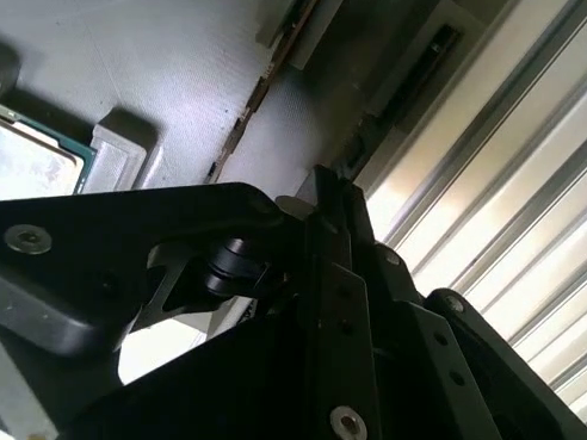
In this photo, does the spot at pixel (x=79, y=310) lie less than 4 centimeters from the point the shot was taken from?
No.
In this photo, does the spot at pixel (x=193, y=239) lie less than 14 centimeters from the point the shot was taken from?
Yes.
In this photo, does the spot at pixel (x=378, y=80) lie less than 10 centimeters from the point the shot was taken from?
No.
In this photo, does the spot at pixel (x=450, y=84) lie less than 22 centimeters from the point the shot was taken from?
Yes.
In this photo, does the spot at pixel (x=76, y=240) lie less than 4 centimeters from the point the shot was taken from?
No.
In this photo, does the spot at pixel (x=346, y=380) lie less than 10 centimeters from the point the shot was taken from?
Yes.
